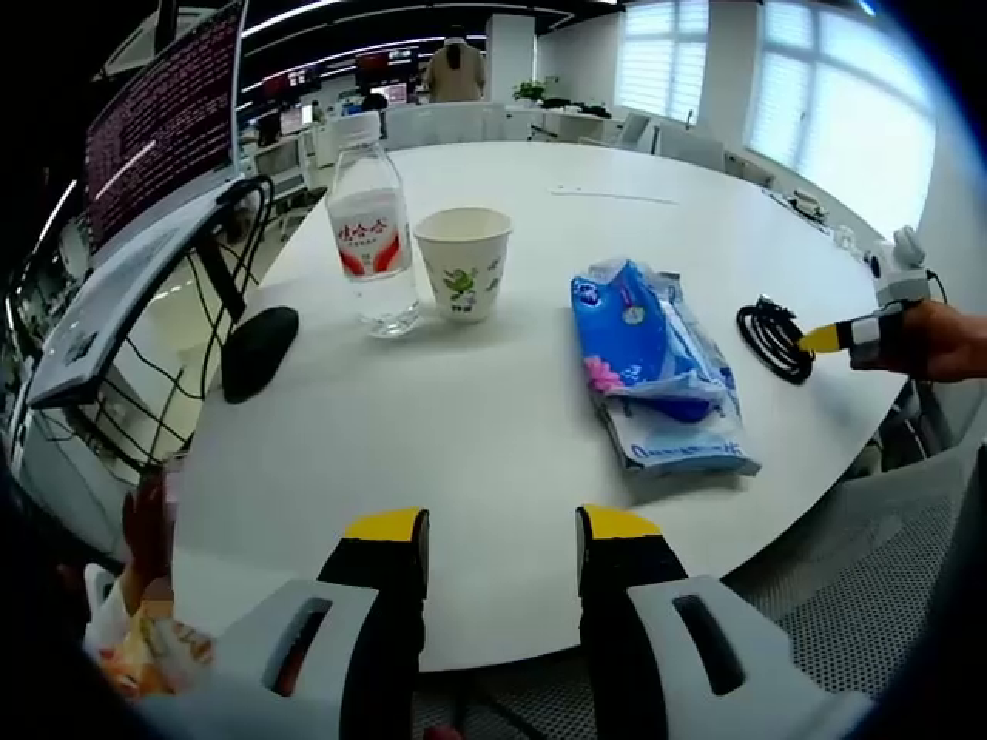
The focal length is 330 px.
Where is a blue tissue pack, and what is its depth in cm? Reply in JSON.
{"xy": [656, 363], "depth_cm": 20.0}
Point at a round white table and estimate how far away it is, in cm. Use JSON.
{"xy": [509, 447], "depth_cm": 19.5}
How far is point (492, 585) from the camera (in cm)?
14.0
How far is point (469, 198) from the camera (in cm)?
48.0
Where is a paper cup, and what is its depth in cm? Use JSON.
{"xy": [463, 262], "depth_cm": 21.9}
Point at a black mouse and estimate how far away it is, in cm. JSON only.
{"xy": [259, 352], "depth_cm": 21.8}
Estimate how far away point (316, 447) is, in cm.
18.9
